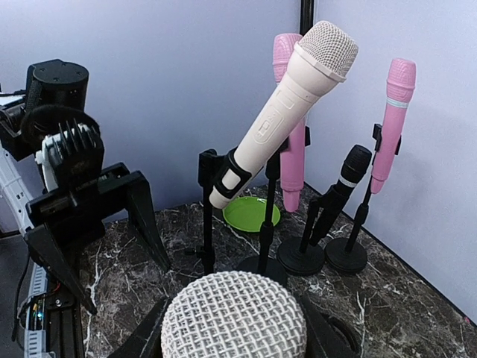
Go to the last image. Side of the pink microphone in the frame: right.
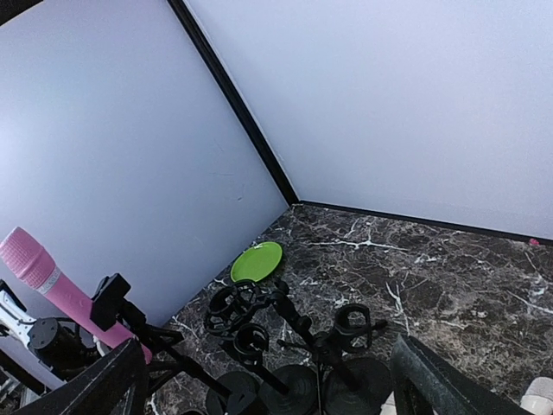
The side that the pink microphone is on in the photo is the left.
